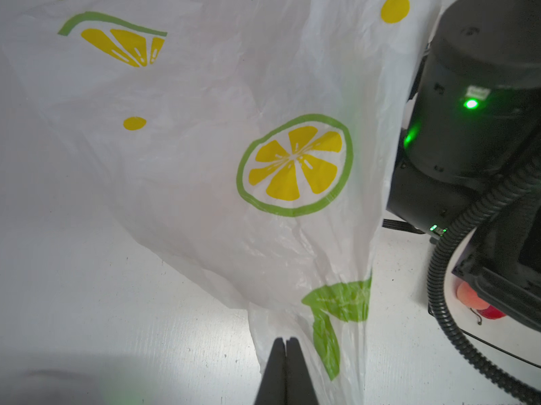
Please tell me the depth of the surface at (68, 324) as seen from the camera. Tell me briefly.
The z-distance from the camera to the surface at (68, 324) is 9.1 inches.
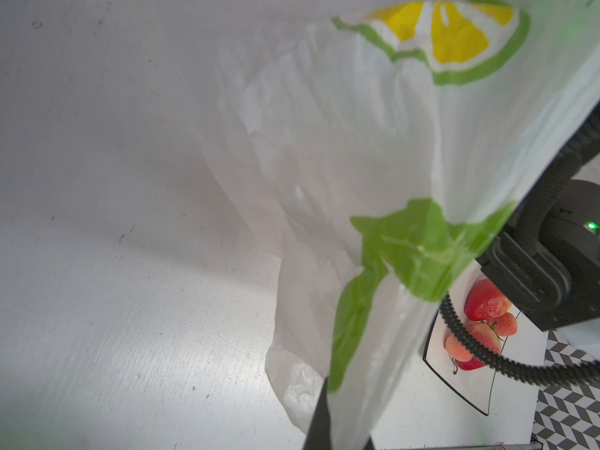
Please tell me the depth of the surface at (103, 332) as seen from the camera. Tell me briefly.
The z-distance from the camera to the surface at (103, 332) is 7.6 inches.
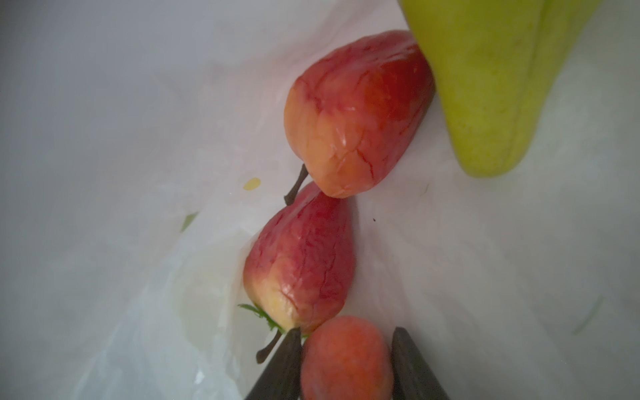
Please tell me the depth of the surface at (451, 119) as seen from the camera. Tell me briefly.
The z-distance from the camera to the surface at (451, 119) is 2.9 inches.
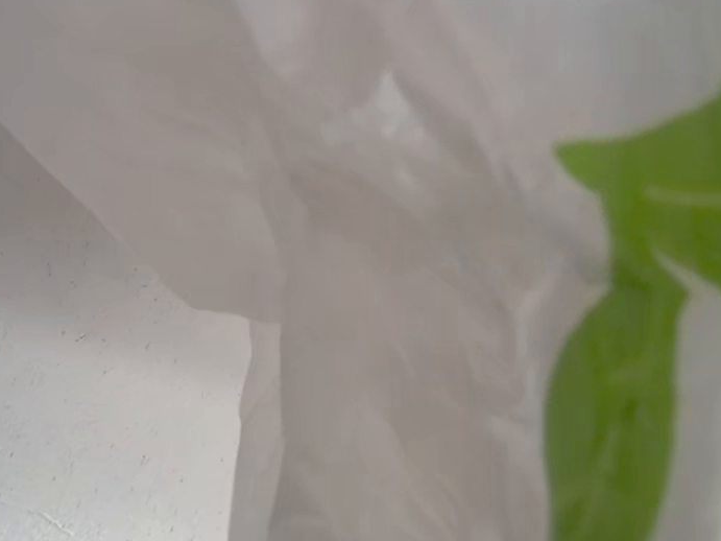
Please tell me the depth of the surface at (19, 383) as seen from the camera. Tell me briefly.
The z-distance from the camera to the surface at (19, 383) is 8.9 inches.
